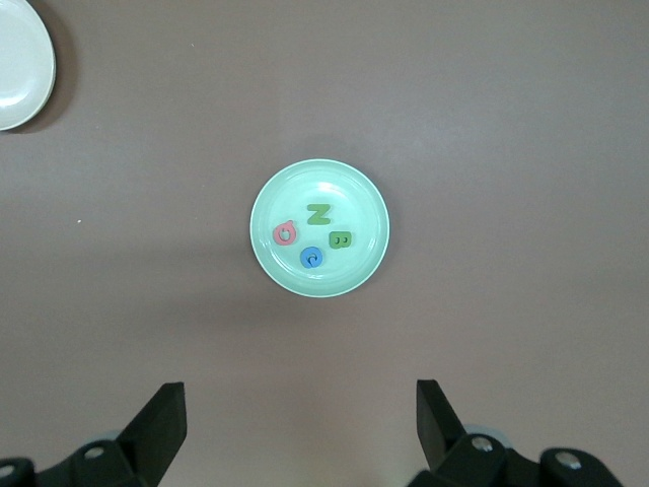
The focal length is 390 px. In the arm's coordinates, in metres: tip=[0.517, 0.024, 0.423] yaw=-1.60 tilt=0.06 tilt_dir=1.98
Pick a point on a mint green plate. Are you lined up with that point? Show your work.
Mint green plate: pixel (318, 218)
Where the gripper would land: (331, 245)
Error right in the image: about -0.019 m
Error up in the image: about 0.039 m
Image right, in the arm's axes = (cos(yaw), sin(yaw)) = (cos(-1.60), sin(-1.60)) = (-0.029, -1.000)
Image up, in the arm's axes = (-sin(yaw), cos(yaw)) = (1.000, -0.029)
Move = error right * image right + error up * image up = -0.019 * (-0.029, -1.000) + 0.039 * (1.000, -0.029) = (0.040, 0.018) m
Goal = tip + move = (0.517, 0.024) + (0.040, 0.018) = (0.557, 0.042) m
Length of the move = sqrt(0.040^2 + 0.018^2) = 0.044 m
Lined up (within 0.02 m)? 0.044 >= 0.02, so no
